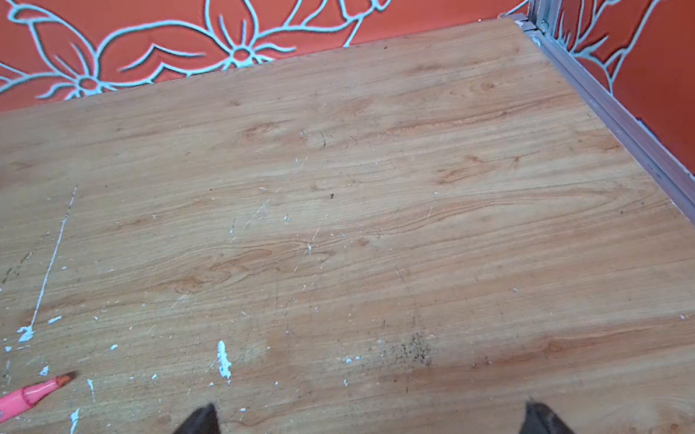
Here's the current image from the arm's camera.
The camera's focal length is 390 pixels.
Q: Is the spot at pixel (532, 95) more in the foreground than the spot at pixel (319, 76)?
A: Yes.
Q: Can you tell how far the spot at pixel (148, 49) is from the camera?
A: 58.2 cm.
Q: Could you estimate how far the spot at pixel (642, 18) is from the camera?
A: 40.9 cm.
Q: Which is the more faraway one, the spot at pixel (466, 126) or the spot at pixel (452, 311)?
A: The spot at pixel (466, 126).
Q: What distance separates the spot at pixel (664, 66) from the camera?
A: 39.3 cm.
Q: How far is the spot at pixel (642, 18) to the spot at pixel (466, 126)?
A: 23.1 cm.
